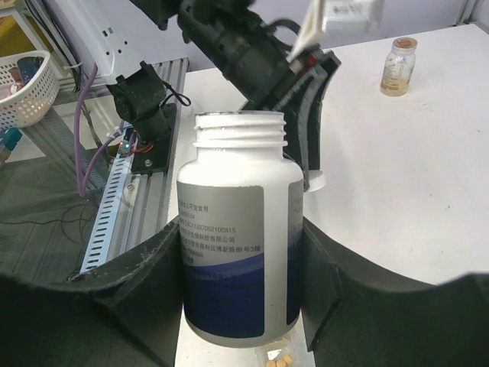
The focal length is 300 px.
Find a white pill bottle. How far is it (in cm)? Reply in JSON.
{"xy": [241, 191], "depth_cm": 9.7}
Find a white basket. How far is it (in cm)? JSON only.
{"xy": [24, 108], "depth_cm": 67.2}
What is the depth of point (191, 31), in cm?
27.3
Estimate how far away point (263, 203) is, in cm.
9.9
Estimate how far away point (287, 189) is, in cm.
10.3
